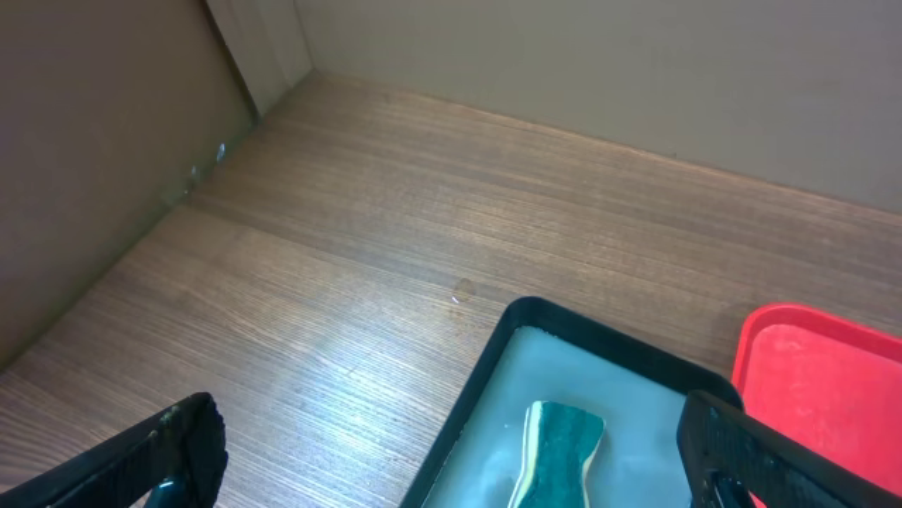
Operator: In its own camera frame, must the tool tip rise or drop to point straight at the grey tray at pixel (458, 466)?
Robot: down
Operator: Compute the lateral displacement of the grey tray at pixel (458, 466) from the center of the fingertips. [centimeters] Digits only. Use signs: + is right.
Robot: 0.6
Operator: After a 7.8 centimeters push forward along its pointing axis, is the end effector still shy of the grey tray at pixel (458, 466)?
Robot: Yes.
